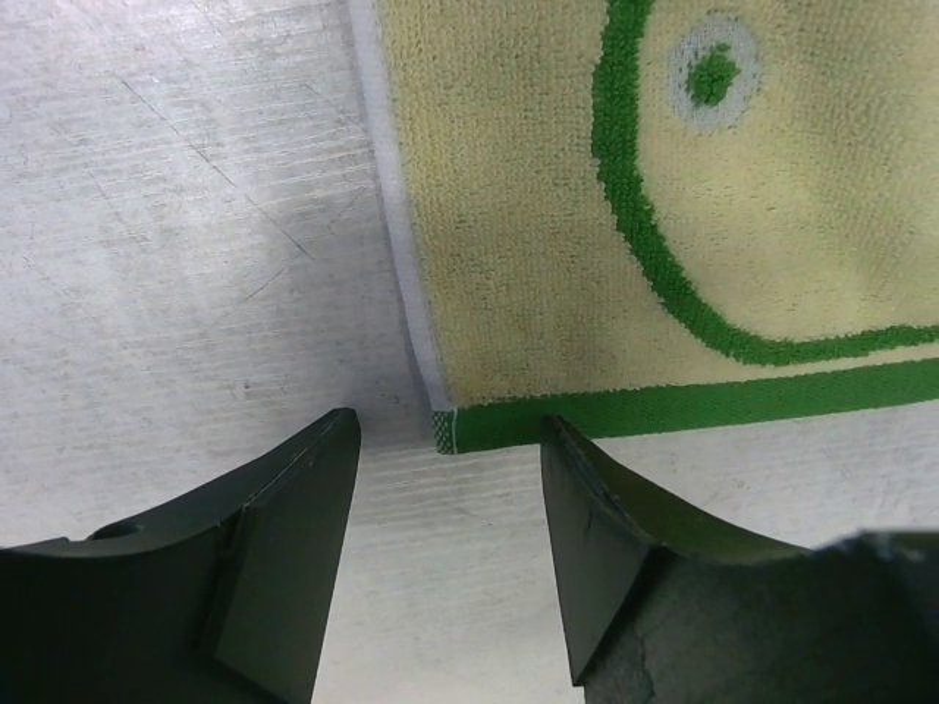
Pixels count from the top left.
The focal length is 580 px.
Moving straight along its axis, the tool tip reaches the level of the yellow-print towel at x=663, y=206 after 2.7 centimetres.
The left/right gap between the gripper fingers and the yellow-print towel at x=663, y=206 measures 4.9 centimetres to the right.
